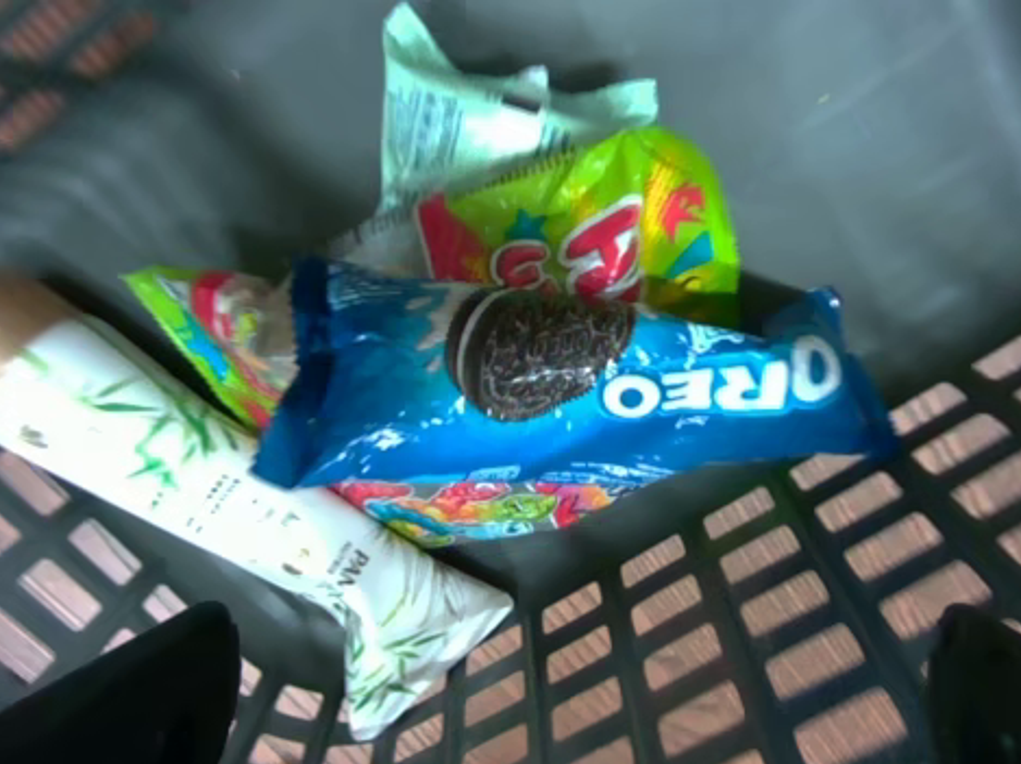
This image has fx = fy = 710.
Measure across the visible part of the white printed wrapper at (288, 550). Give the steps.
Real size ≈ 17.8 cm
Opposite edges: (30, 340), (441, 674)
Apparent size = √((441 − 30)² + (674 − 340)²) = 530 px
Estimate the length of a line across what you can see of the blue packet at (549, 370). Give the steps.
Real size ≈ 15.8 cm
Opposite edges: (298, 372), (860, 368)
Apparent size = √((860 − 298)² + (372 − 368)²) = 562 px
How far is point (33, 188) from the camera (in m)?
0.23
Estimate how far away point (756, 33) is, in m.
0.22
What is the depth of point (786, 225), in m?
0.24
